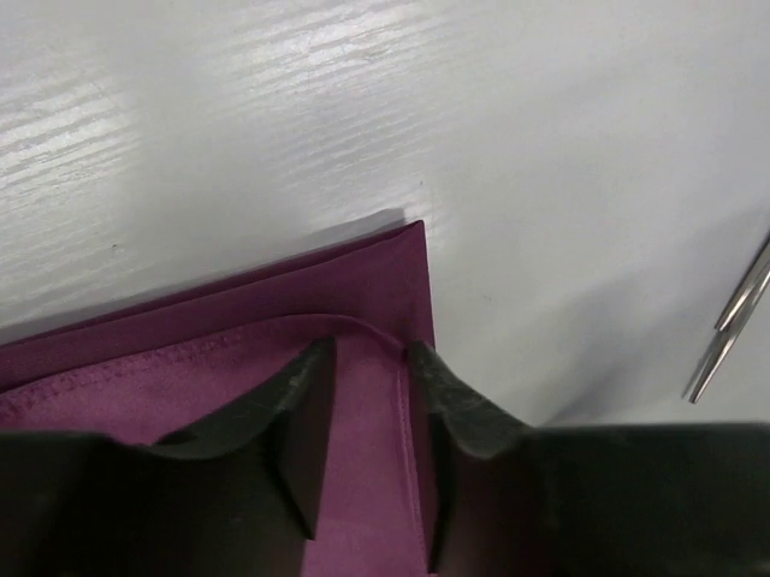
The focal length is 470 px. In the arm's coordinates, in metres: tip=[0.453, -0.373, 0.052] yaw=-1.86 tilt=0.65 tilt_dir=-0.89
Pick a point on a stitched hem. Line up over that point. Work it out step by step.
Stitched hem: at (361, 327)
Going straight down, the gripper lands at: (344, 316)
Offset right in the picture: about 0.006 m
Offset up in the picture: about -0.006 m
Picture right, in the arm's axes = (cos(yaw), sin(yaw)) = (cos(-1.86), sin(-1.86)) = (-0.285, -0.958)
Picture up, in the arm's axes = (-sin(yaw), cos(yaw)) = (0.958, -0.285)
Move = offset right * picture right + offset up * picture up = 0.006 * (-0.285, -0.958) + (-0.006) * (0.958, -0.285) = (-0.007, -0.004) m
Goal = tip + move = (0.453, -0.373) + (-0.007, -0.004) = (0.446, -0.377) m
Length of the move = sqrt((-0.007)^2 + (-0.004)^2) = 0.008 m
Lined up before moving (within 0.02 m)? 0.008 < 0.02, so yes
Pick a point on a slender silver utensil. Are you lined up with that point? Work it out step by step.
Slender silver utensil: at (732, 322)
Going straight down, the gripper lands at: (344, 316)
Offset right in the picture: about 0.244 m
Offset up in the picture: about -0.048 m
Picture right, in the arm's axes = (cos(yaw), sin(yaw)) = (cos(-1.86), sin(-1.86)) = (-0.285, -0.958)
Picture up, in the arm's axes = (-sin(yaw), cos(yaw)) = (0.958, -0.285)
Move = offset right * picture right + offset up * picture up = 0.244 * (-0.285, -0.958) + (-0.048) * (0.958, -0.285) = (-0.116, -0.220) m
Goal = tip + move = (0.453, -0.373) + (-0.116, -0.220) = (0.337, -0.593) m
Length of the move = sqrt((-0.116)^2 + (-0.220)^2) = 0.249 m
Lined up (within 0.02 m)? 0.249 >= 0.02, so no
